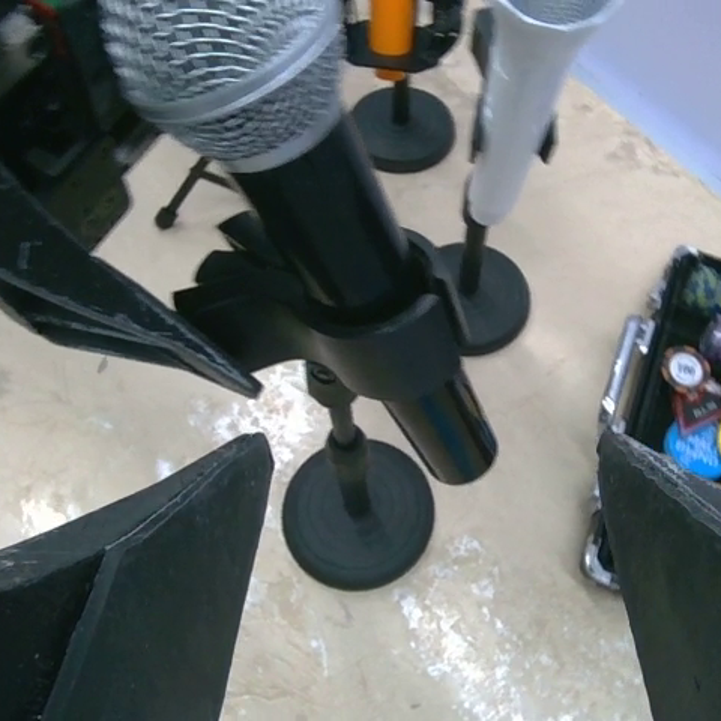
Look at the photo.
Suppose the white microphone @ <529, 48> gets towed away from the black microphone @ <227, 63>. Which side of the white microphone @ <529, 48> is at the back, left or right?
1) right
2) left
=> 2
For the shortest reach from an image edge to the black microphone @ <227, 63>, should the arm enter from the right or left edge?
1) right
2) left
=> 2
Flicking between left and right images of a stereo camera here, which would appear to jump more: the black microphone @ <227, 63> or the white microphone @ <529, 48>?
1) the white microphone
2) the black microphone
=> 2
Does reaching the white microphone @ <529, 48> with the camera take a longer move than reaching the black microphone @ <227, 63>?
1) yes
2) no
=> 1
